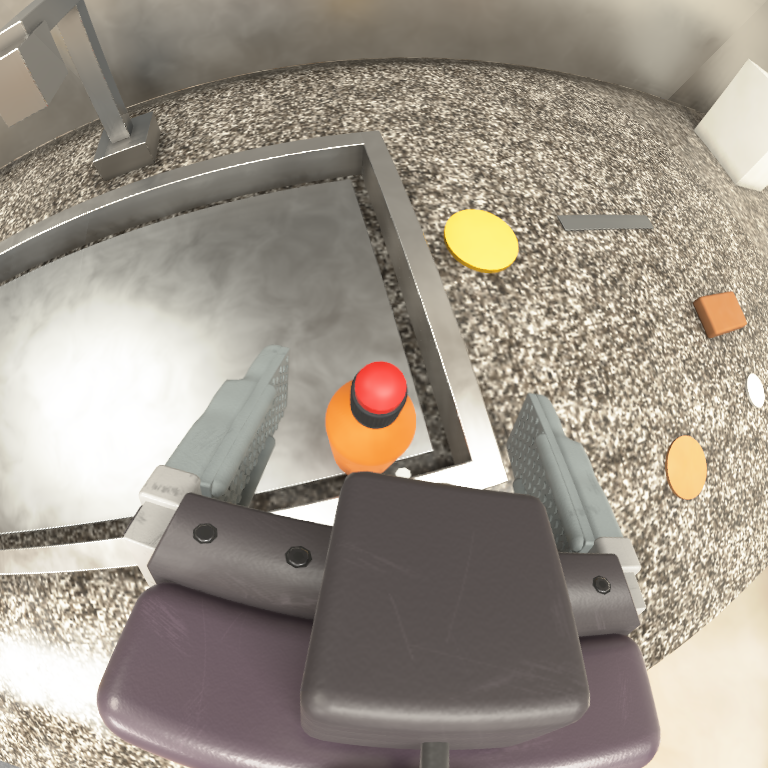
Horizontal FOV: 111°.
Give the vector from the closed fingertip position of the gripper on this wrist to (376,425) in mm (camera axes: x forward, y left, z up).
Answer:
(44, 12, -15)

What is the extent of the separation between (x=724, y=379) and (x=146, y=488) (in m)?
0.739

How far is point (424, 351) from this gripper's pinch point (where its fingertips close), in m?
0.273

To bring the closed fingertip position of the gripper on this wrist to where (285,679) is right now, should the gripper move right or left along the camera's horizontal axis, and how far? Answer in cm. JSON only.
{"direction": "left", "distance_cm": 2.3}

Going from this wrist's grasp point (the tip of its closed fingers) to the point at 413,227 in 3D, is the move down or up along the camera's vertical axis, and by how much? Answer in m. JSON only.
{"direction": "up", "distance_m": 0.183}

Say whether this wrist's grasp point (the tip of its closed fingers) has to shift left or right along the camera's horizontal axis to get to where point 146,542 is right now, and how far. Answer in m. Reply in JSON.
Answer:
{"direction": "left", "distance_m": 0.058}

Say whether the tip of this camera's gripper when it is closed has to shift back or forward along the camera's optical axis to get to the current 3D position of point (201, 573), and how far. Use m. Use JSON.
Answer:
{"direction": "back", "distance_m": 0.102}

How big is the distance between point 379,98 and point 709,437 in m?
0.790

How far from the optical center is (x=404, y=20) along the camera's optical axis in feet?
1.743

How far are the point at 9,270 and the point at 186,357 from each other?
405mm

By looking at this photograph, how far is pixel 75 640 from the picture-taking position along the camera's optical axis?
0.978ft

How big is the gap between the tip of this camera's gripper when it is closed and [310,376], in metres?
0.264

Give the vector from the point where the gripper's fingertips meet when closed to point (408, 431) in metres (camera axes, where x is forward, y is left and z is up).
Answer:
(0.084, -0.006, -0.023)

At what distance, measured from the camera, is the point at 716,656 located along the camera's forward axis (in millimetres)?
686

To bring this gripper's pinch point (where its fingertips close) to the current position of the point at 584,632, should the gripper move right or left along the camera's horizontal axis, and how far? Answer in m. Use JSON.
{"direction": "right", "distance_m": 0.029}

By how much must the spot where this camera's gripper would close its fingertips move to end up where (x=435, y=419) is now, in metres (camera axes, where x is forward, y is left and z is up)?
(0.264, -0.047, -0.032)

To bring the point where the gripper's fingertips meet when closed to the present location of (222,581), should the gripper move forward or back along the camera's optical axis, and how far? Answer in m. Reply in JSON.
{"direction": "back", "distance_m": 0.102}

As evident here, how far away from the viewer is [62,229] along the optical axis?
402 millimetres

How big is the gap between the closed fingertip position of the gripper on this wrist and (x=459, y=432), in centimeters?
22.4

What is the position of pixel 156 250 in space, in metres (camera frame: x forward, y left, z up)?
(0.439, 0.298, 0.175)
